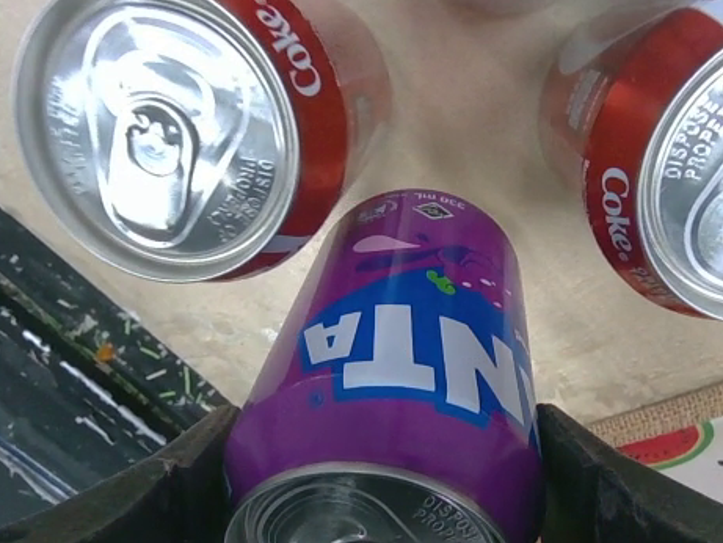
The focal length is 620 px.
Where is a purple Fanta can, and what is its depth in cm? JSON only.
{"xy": [386, 482], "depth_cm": 9.7}
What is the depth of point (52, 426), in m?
0.29
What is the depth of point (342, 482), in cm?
9.8
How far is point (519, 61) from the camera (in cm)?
20.2
